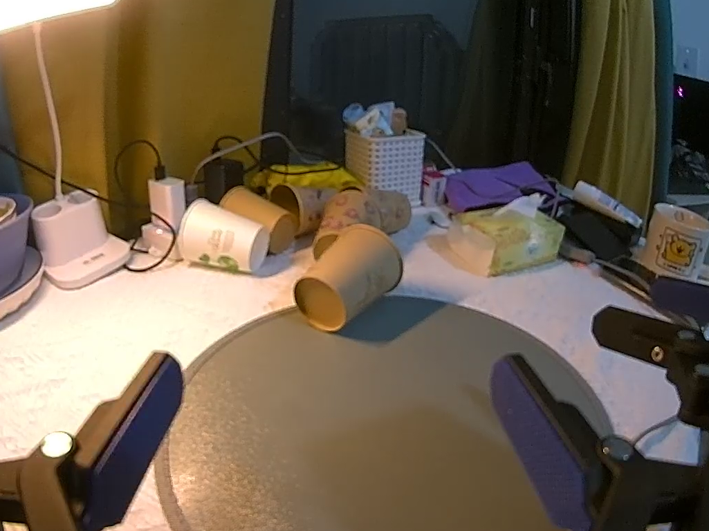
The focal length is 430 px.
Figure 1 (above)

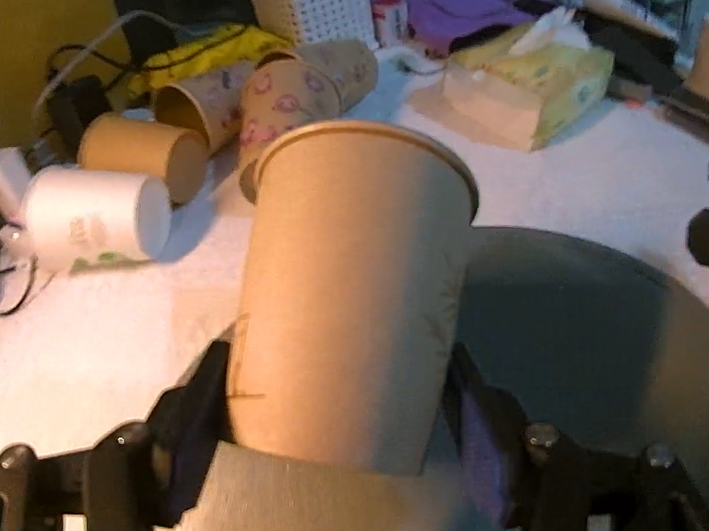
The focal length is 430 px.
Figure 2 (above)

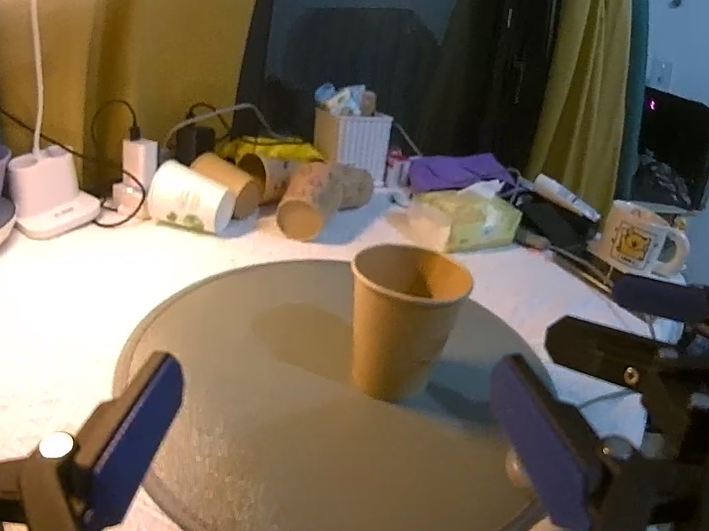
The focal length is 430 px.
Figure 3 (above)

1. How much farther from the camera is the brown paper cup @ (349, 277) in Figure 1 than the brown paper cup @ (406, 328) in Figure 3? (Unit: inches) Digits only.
4.4
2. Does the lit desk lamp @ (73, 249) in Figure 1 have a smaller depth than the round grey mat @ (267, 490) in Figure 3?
No
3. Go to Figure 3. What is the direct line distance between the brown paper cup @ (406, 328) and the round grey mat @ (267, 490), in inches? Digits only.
4.5
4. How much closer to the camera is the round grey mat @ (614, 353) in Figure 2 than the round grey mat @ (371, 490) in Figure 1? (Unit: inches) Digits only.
2.0
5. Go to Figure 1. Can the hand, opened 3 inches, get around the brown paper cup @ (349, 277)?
Yes
